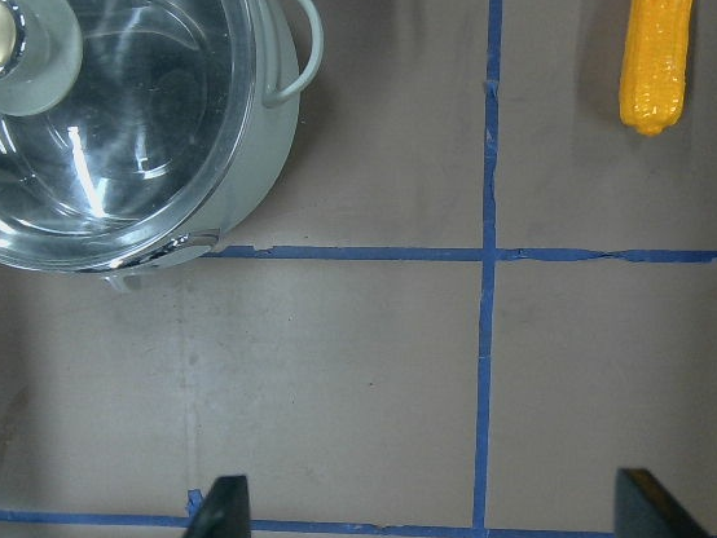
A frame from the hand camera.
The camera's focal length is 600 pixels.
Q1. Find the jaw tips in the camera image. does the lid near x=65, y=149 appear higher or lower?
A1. The lid near x=65, y=149 is higher in the camera image.

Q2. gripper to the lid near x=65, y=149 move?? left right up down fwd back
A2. It's 0.220 m left, 0.115 m up and 0.242 m forward.

